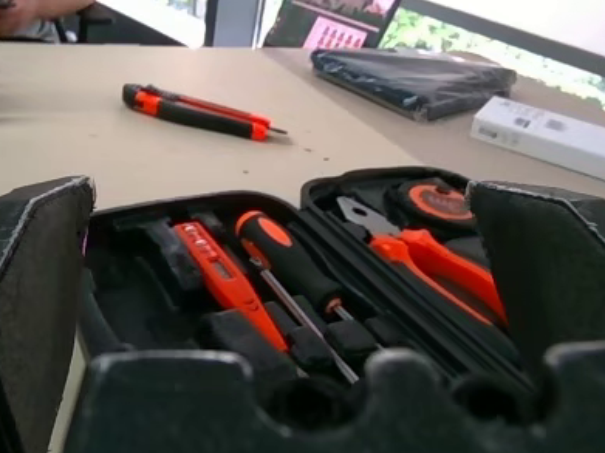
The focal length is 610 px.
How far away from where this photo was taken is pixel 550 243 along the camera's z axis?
82 millimetres

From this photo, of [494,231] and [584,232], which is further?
[494,231]

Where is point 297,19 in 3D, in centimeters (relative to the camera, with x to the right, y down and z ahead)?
(-0.7, -37.3, 107.6)

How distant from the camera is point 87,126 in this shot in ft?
1.563

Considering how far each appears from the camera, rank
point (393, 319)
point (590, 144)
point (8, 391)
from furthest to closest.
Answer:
point (590, 144), point (393, 319), point (8, 391)

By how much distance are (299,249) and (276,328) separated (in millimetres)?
59

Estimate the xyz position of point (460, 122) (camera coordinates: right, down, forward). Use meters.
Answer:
(0.166, -0.110, 0.656)

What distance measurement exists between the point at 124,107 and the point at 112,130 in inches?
2.29

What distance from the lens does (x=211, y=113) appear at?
0.502 metres

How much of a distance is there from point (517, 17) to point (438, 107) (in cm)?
37.6

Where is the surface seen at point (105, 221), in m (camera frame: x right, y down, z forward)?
(-0.103, -0.002, 0.313)

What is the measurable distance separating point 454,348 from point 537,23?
75.9 centimetres

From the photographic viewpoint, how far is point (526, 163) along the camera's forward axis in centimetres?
57.6

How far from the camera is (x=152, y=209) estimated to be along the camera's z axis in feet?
1.083

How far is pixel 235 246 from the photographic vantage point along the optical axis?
33.7cm

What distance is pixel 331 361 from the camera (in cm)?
26.8

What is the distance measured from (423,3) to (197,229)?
0.833 m

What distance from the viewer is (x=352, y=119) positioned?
0.604 m

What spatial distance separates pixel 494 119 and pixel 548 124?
5.9cm

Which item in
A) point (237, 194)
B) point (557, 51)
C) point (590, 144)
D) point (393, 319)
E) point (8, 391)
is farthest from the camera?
point (557, 51)

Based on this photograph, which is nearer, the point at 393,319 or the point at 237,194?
the point at 393,319

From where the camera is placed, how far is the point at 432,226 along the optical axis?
1.244ft

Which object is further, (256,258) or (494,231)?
(256,258)
